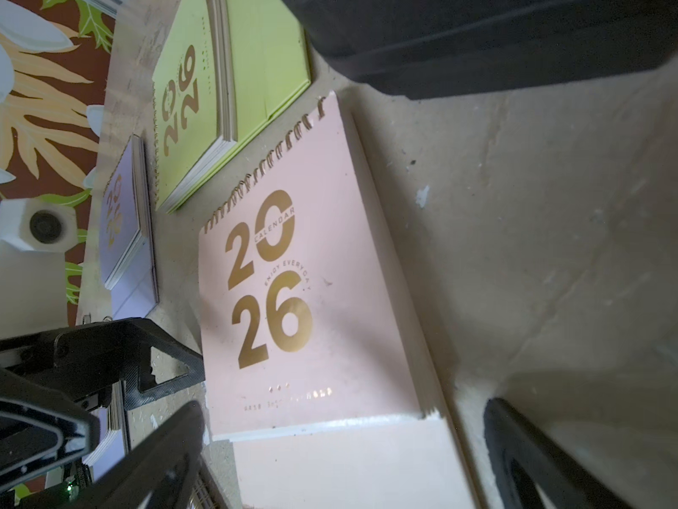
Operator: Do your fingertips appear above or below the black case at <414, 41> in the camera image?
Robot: below
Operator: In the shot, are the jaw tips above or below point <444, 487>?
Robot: above
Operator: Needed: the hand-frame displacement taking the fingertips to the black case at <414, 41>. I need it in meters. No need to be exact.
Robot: 0.02 m right, then 0.10 m up, then 0.03 m forward
